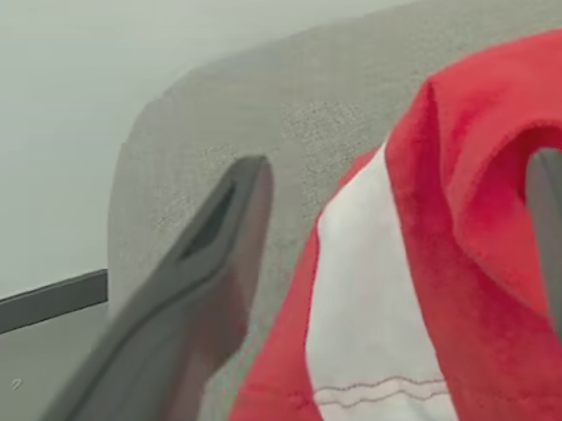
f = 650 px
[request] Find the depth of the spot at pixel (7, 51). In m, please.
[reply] ~0.540 metres
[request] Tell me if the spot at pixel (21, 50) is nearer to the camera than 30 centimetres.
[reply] no
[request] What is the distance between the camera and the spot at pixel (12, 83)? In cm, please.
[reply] ~56.3 centimetres
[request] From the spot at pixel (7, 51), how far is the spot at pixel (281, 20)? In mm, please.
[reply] ~224 millimetres
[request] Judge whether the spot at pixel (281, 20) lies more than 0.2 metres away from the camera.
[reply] yes
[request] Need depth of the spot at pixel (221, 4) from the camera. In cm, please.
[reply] ~53.5 centimetres
